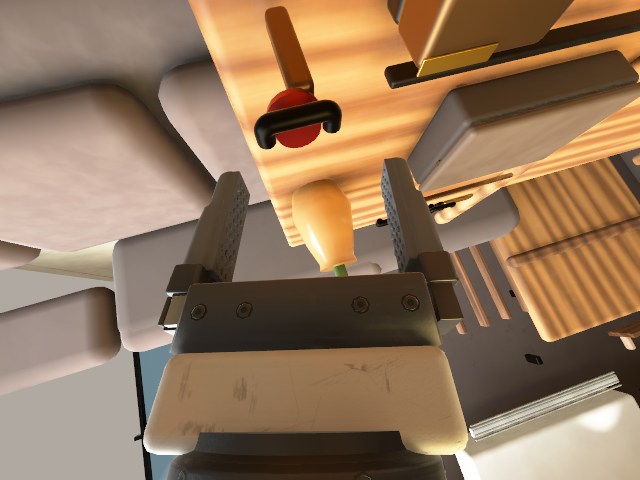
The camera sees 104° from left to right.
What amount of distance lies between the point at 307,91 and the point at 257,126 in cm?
3.3

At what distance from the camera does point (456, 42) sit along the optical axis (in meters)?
0.145

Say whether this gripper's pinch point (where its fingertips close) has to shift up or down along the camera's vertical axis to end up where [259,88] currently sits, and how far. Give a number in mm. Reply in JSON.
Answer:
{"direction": "up", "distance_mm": 93}

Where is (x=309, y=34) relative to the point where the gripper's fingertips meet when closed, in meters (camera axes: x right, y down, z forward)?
(-0.004, -0.114, 0.051)

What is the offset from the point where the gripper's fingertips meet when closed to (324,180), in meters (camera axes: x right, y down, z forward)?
(0.011, -0.060, 0.259)

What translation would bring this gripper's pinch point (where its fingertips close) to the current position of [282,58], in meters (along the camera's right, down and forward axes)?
(-0.016, -0.064, 0.005)

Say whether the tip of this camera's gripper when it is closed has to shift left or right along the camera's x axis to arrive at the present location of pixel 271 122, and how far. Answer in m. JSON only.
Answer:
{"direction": "left", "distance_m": 0.019}

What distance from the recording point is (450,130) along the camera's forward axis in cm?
28.6

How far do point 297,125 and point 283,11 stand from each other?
7.4cm

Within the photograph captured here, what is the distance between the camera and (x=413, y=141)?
0.359m

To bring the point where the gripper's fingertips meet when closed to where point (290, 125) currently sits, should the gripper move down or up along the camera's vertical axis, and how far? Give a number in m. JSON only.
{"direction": "up", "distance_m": 0.024}

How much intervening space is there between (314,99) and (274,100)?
20 mm

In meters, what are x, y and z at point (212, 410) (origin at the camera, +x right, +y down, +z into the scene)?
(-0.024, 0.037, 0.055)

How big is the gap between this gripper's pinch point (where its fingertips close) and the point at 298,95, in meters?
0.040

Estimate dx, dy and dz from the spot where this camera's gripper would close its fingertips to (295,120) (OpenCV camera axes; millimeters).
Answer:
(-8, -26, -7)

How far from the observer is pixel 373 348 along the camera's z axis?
0.198 feet

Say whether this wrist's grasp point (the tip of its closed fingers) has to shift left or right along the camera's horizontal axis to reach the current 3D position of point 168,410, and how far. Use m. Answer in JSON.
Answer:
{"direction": "left", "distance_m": 0.030}

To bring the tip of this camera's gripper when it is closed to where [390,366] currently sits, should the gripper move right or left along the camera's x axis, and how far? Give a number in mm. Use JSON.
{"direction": "right", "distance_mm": 20}

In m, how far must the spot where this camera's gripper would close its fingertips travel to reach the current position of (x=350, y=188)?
0.333

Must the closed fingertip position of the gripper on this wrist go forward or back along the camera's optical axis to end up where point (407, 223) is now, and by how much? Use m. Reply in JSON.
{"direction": "back", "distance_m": 0.033}
